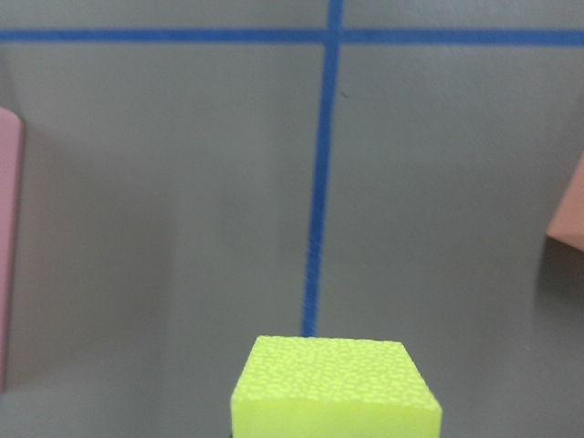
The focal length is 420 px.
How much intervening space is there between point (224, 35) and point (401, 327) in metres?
0.237

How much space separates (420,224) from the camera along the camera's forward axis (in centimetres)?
27.3

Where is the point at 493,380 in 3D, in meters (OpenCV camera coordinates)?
(0.126, 0.102, 0.263)

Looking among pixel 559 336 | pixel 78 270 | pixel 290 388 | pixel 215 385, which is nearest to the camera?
pixel 290 388

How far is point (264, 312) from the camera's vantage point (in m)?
0.293

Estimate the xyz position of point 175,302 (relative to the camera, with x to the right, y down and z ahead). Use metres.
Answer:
(-0.085, 0.062, 0.307)

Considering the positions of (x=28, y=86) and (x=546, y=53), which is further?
(x=28, y=86)

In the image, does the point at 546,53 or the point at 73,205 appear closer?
the point at 546,53

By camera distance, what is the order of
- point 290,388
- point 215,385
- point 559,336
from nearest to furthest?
point 290,388
point 559,336
point 215,385

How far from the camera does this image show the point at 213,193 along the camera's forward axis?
303 mm

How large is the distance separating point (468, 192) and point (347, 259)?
0.289 feet

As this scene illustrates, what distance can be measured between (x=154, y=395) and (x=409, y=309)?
0.637 feet

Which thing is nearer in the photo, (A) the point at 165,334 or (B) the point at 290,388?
(B) the point at 290,388

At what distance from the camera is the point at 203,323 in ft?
0.993

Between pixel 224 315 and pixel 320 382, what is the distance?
21.0 cm

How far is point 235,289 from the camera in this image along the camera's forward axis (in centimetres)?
29.8

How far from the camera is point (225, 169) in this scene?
0.301m

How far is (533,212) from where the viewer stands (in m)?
0.259

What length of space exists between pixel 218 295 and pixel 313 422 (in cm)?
21.9

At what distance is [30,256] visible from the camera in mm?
334

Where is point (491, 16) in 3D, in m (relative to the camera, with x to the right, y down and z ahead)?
(0.126, -0.127, 0.265)

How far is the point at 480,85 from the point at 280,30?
0.138 meters

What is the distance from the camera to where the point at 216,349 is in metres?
0.300
